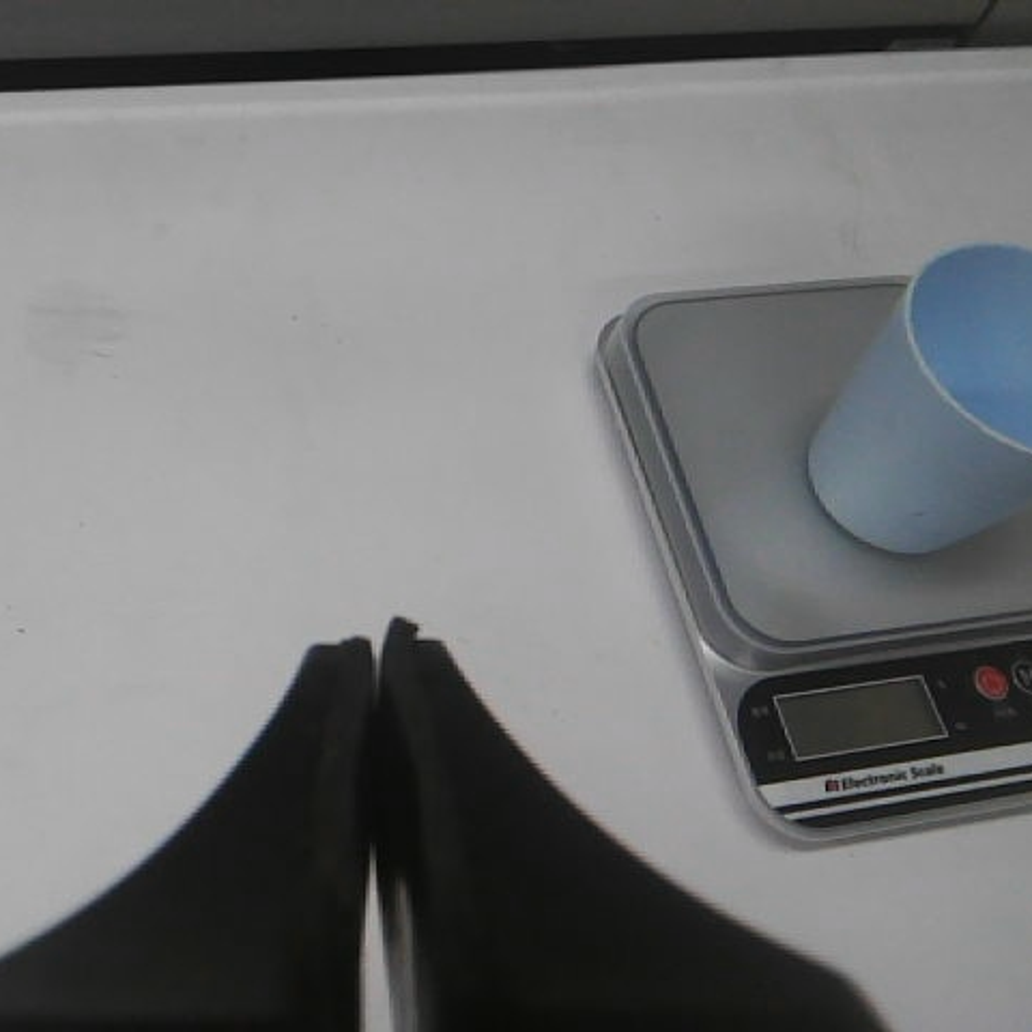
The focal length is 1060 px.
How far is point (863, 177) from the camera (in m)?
0.49
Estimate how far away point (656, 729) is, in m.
0.35
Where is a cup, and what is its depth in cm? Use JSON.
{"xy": [938, 441], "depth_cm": 29.6}
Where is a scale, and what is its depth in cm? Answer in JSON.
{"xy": [884, 686], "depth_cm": 34.9}
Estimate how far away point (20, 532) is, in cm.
35.9
